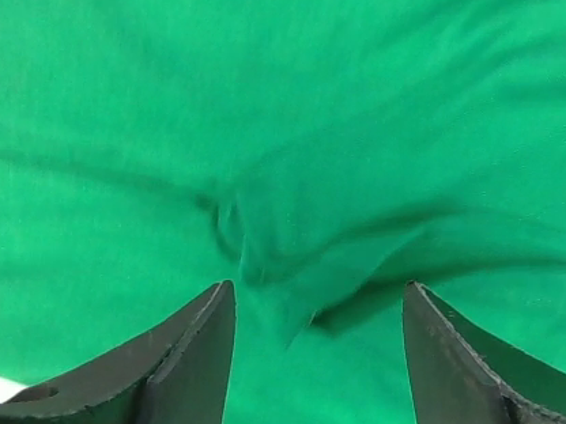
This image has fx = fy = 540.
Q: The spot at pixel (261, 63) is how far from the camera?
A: 19.3 cm.
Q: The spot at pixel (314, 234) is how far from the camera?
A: 20.7 cm.
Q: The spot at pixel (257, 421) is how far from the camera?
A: 23.6 cm.
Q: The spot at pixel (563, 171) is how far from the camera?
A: 19.0 cm.
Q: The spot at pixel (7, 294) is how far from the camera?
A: 23.2 cm.
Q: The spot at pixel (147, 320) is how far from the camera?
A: 22.7 cm.
